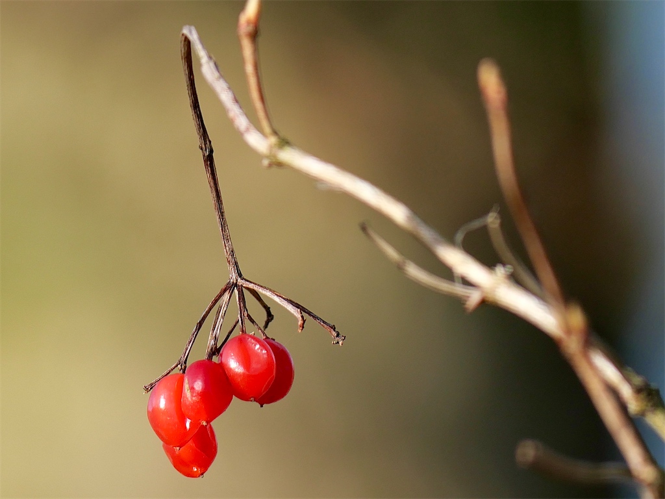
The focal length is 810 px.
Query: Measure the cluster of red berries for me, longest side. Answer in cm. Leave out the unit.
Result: 2.0
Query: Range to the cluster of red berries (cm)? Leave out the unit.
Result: 10.5
